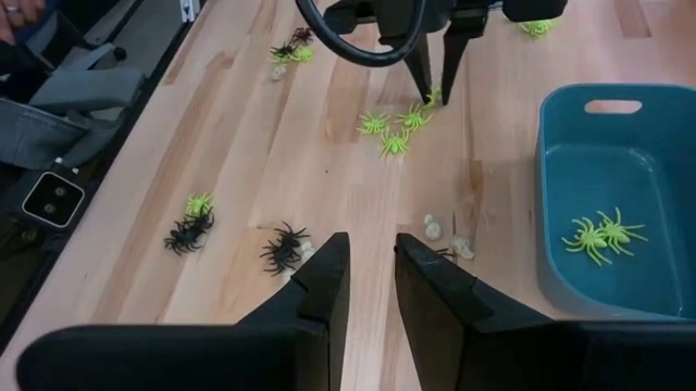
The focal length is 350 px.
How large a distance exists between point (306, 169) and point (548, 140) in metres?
0.204

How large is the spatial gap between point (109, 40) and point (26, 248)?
7.744 feet

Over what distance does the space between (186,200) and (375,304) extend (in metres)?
0.207

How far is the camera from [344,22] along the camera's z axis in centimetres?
29.3

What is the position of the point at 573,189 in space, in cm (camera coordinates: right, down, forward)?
(17.1, -0.2, 26.3)

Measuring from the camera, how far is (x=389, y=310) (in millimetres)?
250

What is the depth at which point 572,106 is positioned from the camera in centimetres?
25.3

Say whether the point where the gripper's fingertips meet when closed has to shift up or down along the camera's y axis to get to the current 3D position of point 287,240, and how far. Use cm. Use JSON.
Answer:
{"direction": "down", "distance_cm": 2.1}

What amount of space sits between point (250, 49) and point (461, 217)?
1.095 feet

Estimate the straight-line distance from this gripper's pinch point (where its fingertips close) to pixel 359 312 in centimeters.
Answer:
16.0

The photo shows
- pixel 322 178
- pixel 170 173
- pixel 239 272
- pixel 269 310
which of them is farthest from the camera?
pixel 170 173

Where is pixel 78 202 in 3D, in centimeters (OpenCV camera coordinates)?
(-26.7, 1.0, 35.0)

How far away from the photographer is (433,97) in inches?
13.44

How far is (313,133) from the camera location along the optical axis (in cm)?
35.0

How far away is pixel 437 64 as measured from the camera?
363 millimetres

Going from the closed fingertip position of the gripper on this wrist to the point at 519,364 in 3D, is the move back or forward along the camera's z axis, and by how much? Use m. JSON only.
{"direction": "back", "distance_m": 0.064}

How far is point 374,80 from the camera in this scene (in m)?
0.370

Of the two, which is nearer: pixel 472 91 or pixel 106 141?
pixel 472 91

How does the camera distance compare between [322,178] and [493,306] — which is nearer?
[493,306]

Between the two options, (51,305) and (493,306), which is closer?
(493,306)

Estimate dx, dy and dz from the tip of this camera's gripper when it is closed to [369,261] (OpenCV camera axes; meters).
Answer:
(0.007, 0.034, 0.163)

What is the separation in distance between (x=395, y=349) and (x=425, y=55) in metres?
0.245

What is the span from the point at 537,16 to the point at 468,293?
9.84 inches

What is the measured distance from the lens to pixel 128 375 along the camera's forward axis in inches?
1.44

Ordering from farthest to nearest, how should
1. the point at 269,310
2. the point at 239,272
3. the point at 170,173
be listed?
1. the point at 170,173
2. the point at 239,272
3. the point at 269,310

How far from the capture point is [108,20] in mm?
2262

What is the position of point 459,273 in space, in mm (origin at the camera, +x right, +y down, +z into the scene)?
(25, 18, 78)
